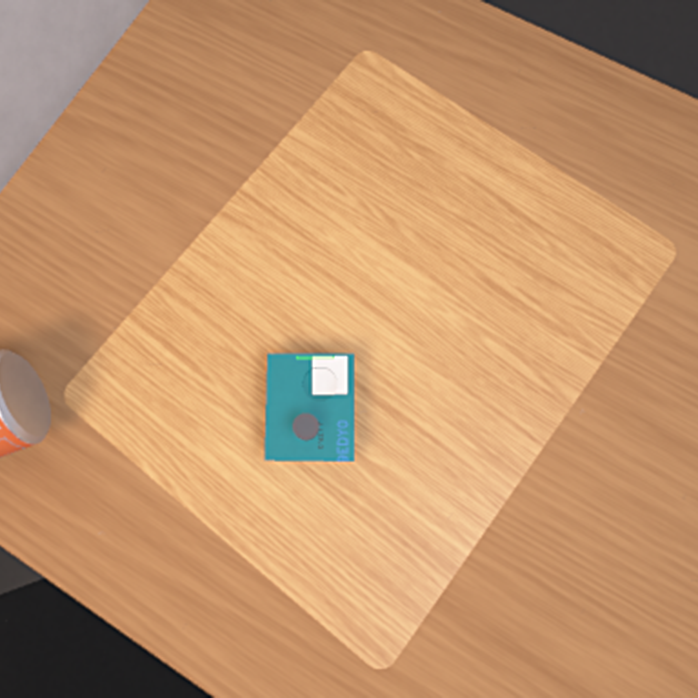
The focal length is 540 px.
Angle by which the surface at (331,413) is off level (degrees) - 0 degrees
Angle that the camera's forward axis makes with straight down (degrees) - 13 degrees
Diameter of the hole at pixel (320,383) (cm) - 2.6 centimetres
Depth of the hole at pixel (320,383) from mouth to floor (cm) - 0.4 centimetres
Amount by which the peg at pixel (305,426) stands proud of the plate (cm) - 1.0 centimetres
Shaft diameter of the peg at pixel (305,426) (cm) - 1.9 centimetres
